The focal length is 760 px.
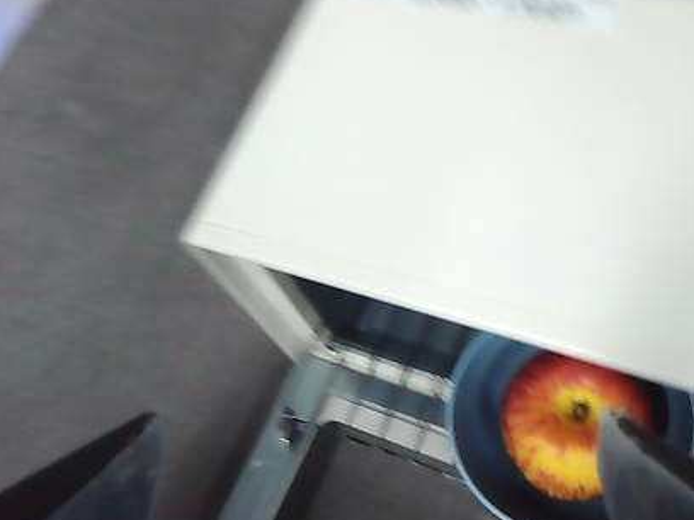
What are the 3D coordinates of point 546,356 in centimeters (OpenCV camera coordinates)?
(9.5, 4.6, 35.8)

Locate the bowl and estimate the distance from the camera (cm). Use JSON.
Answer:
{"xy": [473, 439], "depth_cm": 37.8}

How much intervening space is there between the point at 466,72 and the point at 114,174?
40.9 centimetres

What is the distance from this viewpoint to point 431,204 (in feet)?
1.164

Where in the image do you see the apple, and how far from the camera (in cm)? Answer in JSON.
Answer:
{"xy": [567, 422], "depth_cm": 35.1}

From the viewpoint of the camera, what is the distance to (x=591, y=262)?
0.319 metres

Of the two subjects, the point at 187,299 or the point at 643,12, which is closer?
the point at 643,12

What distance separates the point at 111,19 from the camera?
79.7cm

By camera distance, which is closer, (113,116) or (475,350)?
(475,350)

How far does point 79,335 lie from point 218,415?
5.80 inches

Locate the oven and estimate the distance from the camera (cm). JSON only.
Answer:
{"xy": [545, 169], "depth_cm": 34.7}

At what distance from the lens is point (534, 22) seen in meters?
0.388

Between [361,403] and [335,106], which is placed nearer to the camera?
[335,106]

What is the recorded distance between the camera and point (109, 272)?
2.120ft

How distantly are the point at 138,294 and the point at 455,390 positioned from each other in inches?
13.33

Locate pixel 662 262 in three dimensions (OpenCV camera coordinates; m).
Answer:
(0.130, 0.001, 0.311)

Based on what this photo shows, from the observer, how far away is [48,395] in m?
0.605

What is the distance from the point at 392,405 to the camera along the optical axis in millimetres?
491

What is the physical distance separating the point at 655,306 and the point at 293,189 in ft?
0.584

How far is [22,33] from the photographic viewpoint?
32.41 inches
